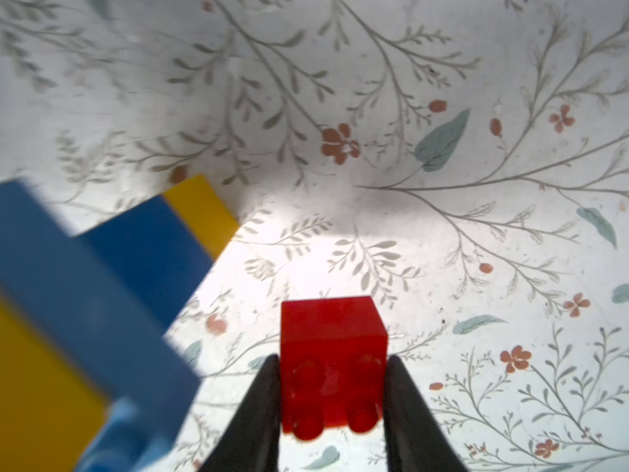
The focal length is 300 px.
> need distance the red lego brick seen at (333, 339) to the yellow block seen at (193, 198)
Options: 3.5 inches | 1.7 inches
3.5 inches
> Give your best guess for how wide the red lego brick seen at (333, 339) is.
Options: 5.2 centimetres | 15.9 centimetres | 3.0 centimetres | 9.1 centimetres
3.0 centimetres
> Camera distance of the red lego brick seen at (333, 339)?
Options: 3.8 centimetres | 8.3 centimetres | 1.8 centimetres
8.3 centimetres
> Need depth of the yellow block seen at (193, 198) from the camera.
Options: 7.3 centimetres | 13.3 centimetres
13.3 centimetres
